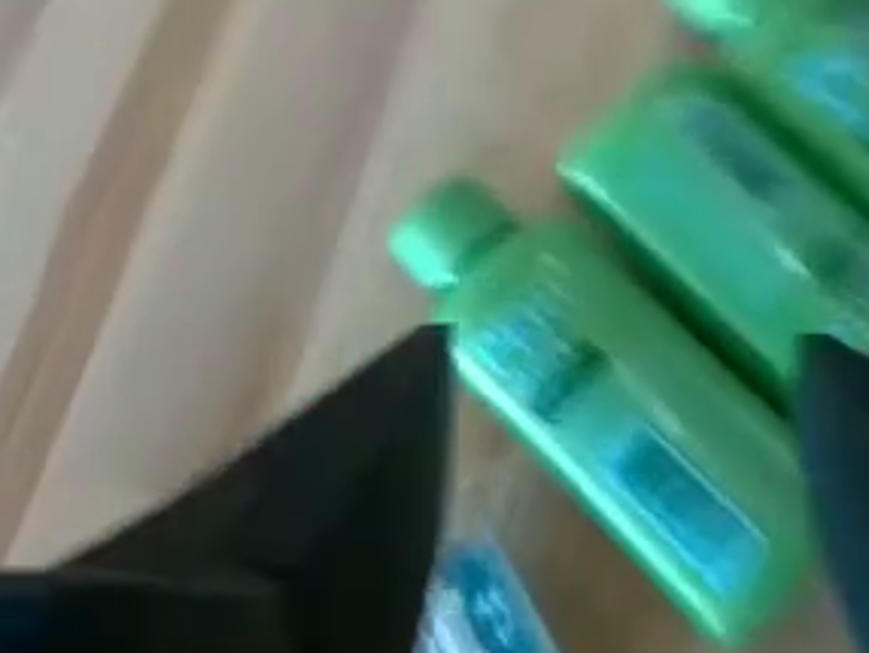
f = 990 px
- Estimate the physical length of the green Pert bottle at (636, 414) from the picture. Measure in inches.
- 3.9 inches.
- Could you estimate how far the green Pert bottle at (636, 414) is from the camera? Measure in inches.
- 6.8 inches.
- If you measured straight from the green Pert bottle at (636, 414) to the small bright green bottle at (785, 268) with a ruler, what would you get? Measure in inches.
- 1.5 inches.
